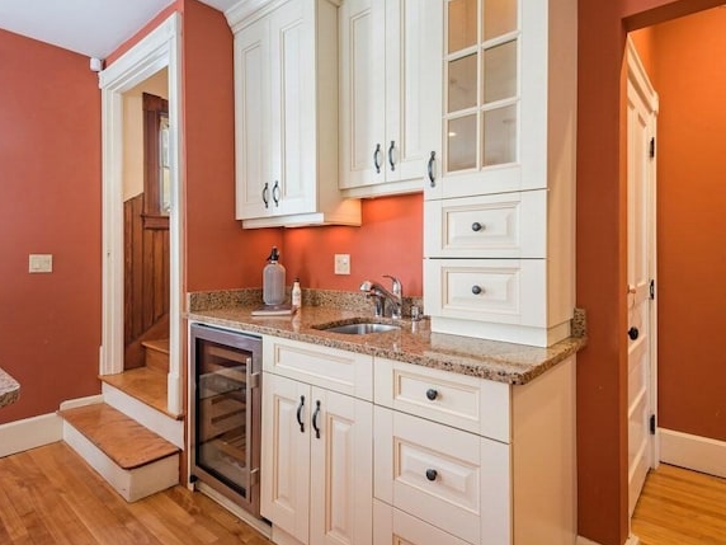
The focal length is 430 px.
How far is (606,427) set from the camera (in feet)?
5.11

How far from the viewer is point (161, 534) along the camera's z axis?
1.94 m

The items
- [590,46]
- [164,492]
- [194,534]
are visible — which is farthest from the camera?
[164,492]

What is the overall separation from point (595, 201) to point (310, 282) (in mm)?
1635

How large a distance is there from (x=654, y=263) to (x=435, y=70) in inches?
68.2

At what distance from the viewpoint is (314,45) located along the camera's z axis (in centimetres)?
205

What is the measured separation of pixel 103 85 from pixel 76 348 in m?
1.83

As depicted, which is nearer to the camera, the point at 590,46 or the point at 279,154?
the point at 590,46

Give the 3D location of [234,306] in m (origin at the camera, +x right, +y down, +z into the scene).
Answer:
(-0.74, 0.20, 2.51)

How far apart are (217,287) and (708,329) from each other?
107 inches

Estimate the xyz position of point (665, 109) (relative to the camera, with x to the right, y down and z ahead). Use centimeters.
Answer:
(172, -92, 239)

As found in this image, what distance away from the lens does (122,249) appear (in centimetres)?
314

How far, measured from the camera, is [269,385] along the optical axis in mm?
1835

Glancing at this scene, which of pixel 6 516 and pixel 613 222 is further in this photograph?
pixel 6 516

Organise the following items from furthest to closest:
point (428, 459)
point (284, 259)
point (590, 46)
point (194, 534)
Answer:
point (284, 259), point (194, 534), point (590, 46), point (428, 459)

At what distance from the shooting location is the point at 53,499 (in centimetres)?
222

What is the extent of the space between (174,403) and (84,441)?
0.76 metres

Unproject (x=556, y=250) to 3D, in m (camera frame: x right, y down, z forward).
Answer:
(0.64, -0.07, 1.42)

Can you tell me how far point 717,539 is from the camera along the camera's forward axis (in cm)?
183

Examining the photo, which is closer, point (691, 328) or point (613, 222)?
point (613, 222)

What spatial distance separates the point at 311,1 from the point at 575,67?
4.13ft

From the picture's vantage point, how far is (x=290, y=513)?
1.76 meters

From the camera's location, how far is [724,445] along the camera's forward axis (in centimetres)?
228
